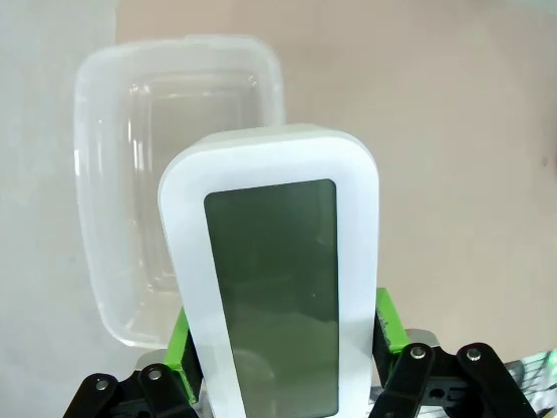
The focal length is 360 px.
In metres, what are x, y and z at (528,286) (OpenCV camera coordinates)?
(0.409, 0.125, 0.486)

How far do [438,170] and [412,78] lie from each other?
123 mm

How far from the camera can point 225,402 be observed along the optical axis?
12.8cm

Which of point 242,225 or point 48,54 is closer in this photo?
point 242,225

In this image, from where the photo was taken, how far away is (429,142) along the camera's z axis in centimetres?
43.3

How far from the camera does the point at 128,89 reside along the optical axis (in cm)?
40.1

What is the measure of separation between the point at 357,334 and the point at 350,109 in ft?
1.142

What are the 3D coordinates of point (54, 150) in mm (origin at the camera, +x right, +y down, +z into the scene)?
(-331, -87, 463)

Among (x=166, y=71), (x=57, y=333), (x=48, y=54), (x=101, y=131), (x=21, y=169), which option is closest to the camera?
(x=101, y=131)

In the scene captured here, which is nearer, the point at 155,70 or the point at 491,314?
the point at 155,70

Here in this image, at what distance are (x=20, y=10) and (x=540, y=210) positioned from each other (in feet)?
2.846

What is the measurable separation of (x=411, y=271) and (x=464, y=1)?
38.1 centimetres

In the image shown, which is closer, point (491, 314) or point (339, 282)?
point (339, 282)

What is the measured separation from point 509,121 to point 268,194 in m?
0.474

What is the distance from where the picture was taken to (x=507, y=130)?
43.0 cm

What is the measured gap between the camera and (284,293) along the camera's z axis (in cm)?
11.4

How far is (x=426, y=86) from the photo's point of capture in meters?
0.417

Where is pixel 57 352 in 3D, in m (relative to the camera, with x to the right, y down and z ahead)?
(-0.417, 0.274, 0.563)

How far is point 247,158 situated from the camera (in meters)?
0.099

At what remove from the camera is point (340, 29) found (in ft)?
1.315

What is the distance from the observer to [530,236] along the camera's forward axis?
18.32 inches

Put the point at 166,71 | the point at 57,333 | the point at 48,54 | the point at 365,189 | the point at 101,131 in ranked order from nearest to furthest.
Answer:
the point at 365,189, the point at 101,131, the point at 166,71, the point at 48,54, the point at 57,333
